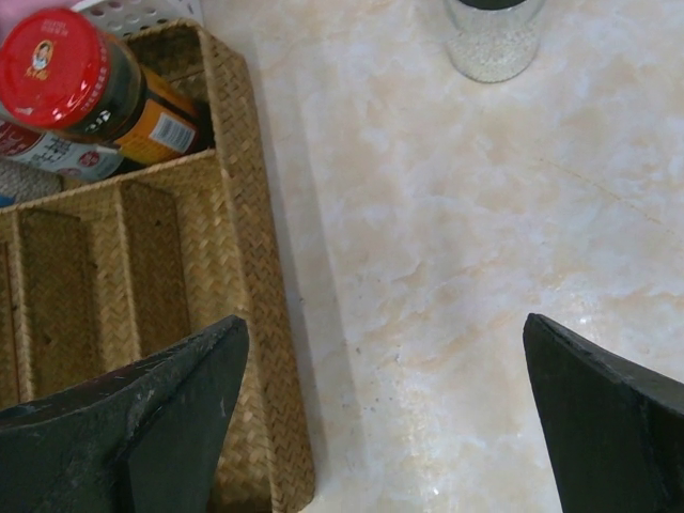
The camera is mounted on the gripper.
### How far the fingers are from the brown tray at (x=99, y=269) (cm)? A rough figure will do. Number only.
34

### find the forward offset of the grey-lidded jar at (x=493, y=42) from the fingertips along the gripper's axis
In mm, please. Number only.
205

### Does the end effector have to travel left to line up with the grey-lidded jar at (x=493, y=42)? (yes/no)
no

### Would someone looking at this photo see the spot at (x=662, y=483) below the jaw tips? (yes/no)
yes

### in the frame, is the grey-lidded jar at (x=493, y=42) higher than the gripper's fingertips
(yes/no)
yes

